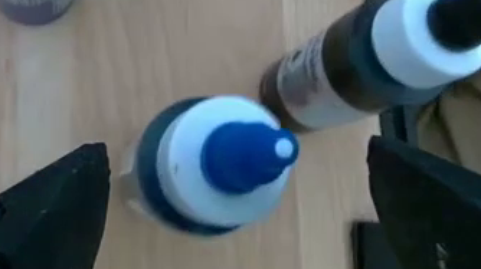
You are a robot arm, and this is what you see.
When the black-tipped bottle at pixel column 383, row 56 is dragged toward the photo's centre, which side of it leads, right or left?
A) right
B) left

B

To line the blue-tipped bottle at pixel column 210, row 160 up vertically with the black-tipped bottle at pixel column 383, row 56 in the picture, must the blue-tipped bottle at pixel column 210, row 160 slide to the right?
A) no
B) yes

B

